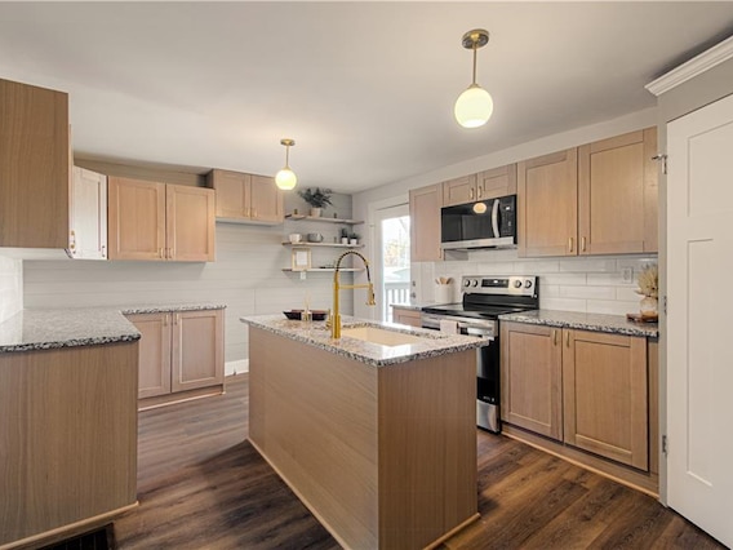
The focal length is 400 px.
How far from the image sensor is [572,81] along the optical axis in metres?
2.29

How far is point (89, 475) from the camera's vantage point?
6.71ft

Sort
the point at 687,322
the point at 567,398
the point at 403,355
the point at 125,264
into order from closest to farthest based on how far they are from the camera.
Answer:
1. the point at 403,355
2. the point at 687,322
3. the point at 567,398
4. the point at 125,264

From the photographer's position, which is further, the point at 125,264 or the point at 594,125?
the point at 125,264

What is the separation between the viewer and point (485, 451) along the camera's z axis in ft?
9.11

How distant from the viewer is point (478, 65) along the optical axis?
6.94ft

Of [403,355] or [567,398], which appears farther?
[567,398]

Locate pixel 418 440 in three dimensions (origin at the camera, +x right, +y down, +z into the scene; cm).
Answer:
(23, 73, 175)

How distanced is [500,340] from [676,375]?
3.83 feet

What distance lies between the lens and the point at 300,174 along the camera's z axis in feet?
15.2

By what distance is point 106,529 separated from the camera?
204 cm

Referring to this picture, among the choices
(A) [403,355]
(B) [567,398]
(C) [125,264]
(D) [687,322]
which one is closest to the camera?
(A) [403,355]

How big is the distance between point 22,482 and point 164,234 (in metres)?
2.65

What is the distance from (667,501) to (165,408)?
391 cm

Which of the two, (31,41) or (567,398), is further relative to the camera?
(567,398)

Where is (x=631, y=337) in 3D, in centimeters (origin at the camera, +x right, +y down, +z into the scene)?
(155, 37, 227)

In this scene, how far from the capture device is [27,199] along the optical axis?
179cm

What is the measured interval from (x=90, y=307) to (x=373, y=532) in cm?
363

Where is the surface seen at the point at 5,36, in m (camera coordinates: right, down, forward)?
(-1.69, -1.12, 1.96)

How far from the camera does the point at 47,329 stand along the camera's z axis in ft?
7.58

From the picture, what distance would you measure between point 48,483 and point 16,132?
1592mm

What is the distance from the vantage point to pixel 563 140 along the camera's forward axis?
3169mm

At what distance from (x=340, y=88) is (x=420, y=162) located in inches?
70.0
